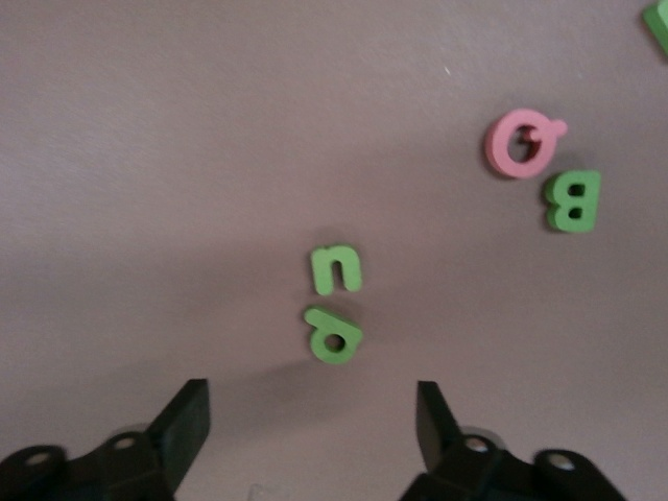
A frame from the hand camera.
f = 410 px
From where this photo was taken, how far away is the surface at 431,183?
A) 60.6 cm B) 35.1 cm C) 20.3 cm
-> C
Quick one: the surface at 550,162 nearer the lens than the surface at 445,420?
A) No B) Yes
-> A
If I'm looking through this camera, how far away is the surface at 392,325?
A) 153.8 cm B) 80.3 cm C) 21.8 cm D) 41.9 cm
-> C
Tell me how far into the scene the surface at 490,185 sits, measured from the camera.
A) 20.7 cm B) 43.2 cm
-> A
